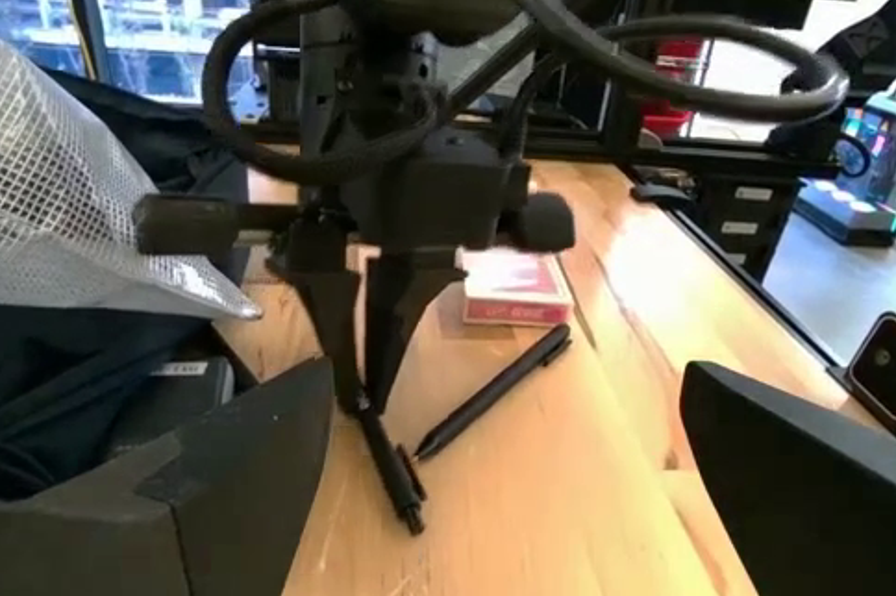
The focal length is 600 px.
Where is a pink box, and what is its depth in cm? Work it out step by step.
Pixel: (515, 285)
Edges: (465, 286), (567, 286)
Size in the image = 567 - 465 = 102 px
Physical size ≈ 6.7 cm
Depth = focal length · physical size / size in the image = 600 · 6.7 / 102 = 39.4 cm
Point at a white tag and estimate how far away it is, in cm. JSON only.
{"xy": [174, 369], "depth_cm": 27.2}
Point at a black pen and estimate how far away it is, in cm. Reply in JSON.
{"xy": [552, 343], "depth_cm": 34.6}
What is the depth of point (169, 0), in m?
2.904
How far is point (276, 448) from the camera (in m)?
0.082
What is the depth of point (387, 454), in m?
0.257
